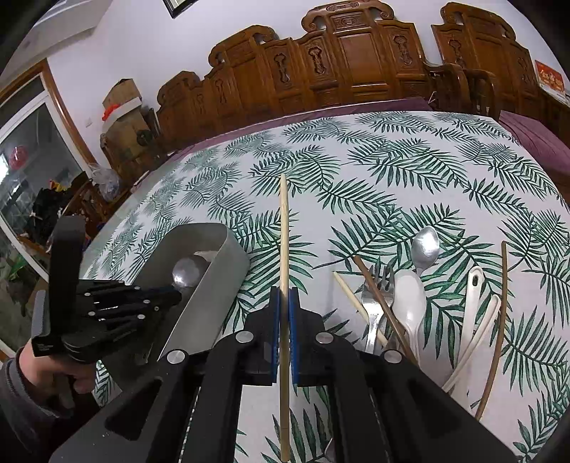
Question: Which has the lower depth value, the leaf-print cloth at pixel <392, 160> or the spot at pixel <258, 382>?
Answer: The spot at pixel <258, 382> is nearer.

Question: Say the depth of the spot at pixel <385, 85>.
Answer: Close to 83.7 cm.

